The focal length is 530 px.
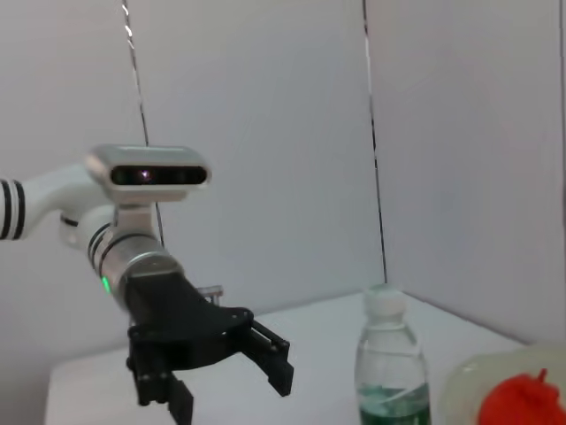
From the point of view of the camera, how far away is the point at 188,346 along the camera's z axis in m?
0.36

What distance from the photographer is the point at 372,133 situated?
0.97 m

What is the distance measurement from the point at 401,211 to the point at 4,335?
2.165ft

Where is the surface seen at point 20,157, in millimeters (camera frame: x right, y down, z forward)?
(-388, -82, 783)

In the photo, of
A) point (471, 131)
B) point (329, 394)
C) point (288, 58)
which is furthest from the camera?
point (288, 58)

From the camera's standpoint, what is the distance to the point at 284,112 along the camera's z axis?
907 millimetres

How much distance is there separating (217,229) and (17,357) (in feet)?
1.17

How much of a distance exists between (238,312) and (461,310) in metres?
0.55

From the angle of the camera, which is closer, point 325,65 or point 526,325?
point 526,325

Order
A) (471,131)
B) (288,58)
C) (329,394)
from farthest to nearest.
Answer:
(288,58) → (471,131) → (329,394)

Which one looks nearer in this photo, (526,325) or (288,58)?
(526,325)

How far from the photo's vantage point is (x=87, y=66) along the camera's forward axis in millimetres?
785

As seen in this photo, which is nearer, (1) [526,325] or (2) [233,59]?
(1) [526,325]

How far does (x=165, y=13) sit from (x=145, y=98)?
129 mm

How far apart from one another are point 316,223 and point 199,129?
0.876 feet

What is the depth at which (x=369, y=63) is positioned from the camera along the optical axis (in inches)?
36.71

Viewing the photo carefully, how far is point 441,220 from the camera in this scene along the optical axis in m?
0.83

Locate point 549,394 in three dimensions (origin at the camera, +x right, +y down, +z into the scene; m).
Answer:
(0.221, 0.154, 0.459)

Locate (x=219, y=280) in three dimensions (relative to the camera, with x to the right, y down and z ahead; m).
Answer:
(-0.119, 0.114, 0.919)

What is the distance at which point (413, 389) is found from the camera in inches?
16.86

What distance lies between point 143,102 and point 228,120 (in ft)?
0.44

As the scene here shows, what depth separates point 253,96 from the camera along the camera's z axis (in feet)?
2.89

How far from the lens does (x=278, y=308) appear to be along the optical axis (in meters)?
0.96
